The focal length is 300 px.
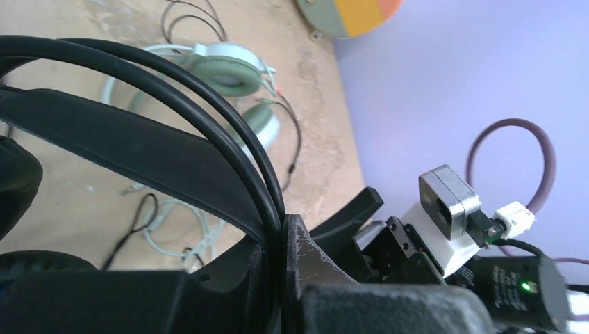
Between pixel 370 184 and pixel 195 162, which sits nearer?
pixel 195 162

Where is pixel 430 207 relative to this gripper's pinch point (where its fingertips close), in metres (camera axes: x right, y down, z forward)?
(0.110, 0.004, 0.083)

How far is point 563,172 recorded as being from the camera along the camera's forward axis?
58.4 centimetres

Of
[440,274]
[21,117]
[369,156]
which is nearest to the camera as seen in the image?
[21,117]

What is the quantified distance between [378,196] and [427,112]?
547 millimetres

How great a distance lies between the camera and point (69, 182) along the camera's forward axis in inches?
12.47

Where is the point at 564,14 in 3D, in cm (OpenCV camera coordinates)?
(49.8, -29.0, 55.6)

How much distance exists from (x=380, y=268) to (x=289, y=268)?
0.204 meters

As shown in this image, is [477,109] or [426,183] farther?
[477,109]

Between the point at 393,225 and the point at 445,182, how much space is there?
63mm

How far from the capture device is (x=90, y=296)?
33mm

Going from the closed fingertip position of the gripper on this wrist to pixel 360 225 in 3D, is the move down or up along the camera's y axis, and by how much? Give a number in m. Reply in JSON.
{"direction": "down", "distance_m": 0.025}

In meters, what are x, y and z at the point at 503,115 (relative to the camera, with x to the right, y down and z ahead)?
(0.438, -0.116, 0.635)

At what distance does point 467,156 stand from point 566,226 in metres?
0.227

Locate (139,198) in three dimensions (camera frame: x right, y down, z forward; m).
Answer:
(-0.199, 0.036, 0.370)

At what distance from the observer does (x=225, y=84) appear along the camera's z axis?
44.2 cm

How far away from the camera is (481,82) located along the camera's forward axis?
2.132 ft

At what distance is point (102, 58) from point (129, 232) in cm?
32.2

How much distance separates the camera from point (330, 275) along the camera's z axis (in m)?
0.081

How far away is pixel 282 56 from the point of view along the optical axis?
2.068 feet

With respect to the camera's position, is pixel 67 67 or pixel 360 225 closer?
pixel 360 225

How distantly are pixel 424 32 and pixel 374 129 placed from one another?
260 millimetres

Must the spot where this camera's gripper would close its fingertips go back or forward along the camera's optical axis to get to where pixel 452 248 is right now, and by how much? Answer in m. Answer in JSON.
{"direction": "forward", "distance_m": 0.073}

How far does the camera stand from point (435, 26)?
689 millimetres

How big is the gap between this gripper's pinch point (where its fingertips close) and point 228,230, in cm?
33.8

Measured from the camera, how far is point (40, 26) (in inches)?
12.53

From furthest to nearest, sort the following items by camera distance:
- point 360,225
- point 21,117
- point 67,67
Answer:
point 67,67
point 360,225
point 21,117
